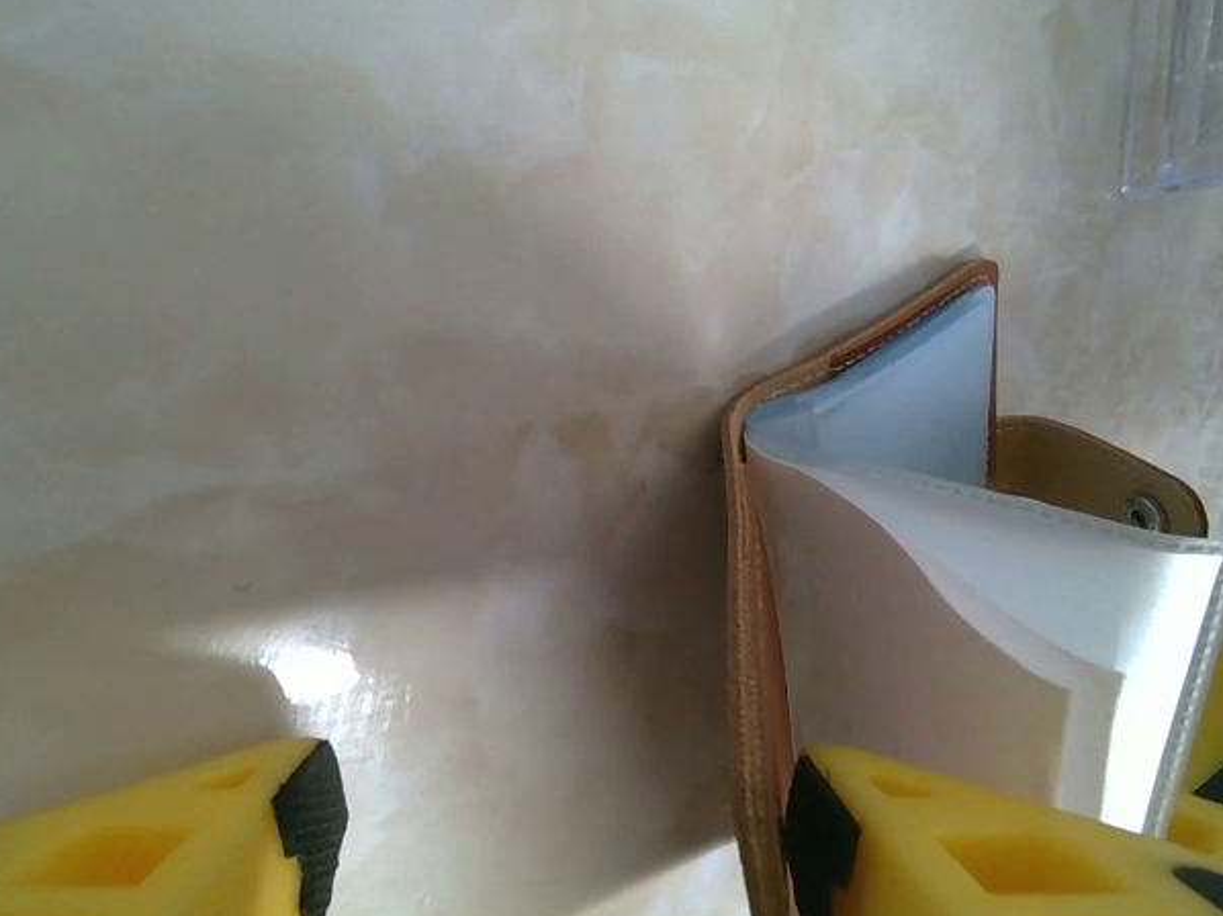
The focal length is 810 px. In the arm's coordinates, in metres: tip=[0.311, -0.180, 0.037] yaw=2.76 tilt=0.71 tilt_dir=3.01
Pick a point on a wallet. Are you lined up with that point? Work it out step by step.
Wallet: pixel (976, 593)
Where the gripper would land if it went straight down: (452, 695)
Gap right in the image: about 0.037 m
Gap up in the image: about 0.023 m
Image right, in the arm's axes = (cos(yaw), sin(yaw)) = (cos(2.76), sin(2.76)) = (-0.928, 0.372)
Image up, in the arm's axes = (-sin(yaw), cos(yaw)) = (-0.372, -0.928)
Move = gap right * image right + gap up * image up = 0.037 * (-0.928, 0.372) + 0.023 * (-0.372, -0.928) = (-0.043, -0.008) m
Target = tip + move = (0.311, -0.180) + (-0.043, -0.008) = (0.268, -0.188) m
Distance to move = sqrt((-0.043)^2 + (-0.008)^2) = 0.044 m
Lined up (within 0.02 m)? 0.044 >= 0.02, so no
